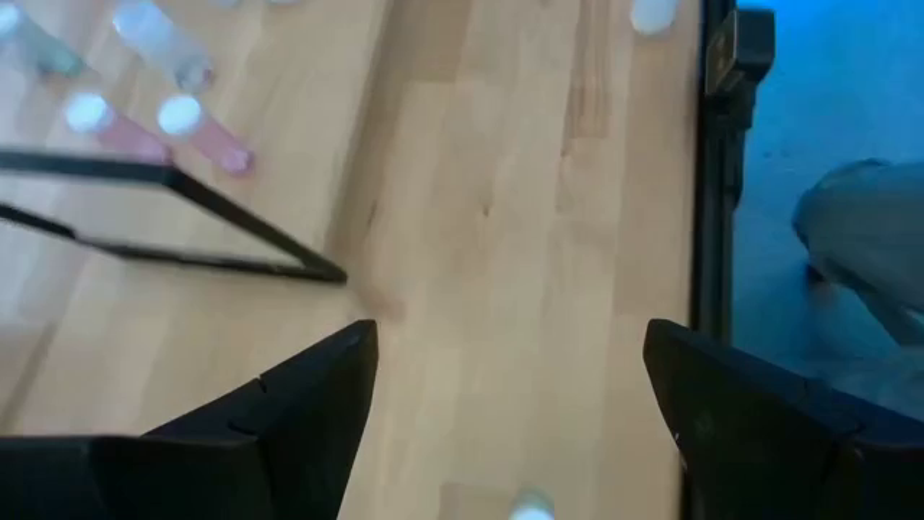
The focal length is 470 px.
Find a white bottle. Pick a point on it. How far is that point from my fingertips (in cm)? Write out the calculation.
Where the fingertips would meet: at (509, 346), depth ≈ 11.0 cm
White bottle: at (149, 31), depth ≈ 31.6 cm
Ahead = object depth − fingertip depth = 31.6 − 11.0 = 20.6 cm
Right of the fingertips ≈ -22.7 cm
Down from the fingertips ≈ -17.9 cm
Distance = √(ahead² + right² + down²) = √(20.6² + (-22.7)² + (-17.9)²) = 35.5 cm
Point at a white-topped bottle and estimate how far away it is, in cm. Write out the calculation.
Position in the image: (188, 123)
Edge pixels: (162, 104), (252, 161)
Size in pixels = √((252 − 162)² + (161 − 104)²) = 107 px
Real size ≈ 6.6 cm
Depth = focal length × real size ÷ size in pixels = 470 × 6.6 ÷ 107 = 29.0 cm
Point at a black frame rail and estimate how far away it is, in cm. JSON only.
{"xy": [20, 163], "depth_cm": 19.2}
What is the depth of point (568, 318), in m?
0.321
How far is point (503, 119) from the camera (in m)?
0.373
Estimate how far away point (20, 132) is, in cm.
43.7
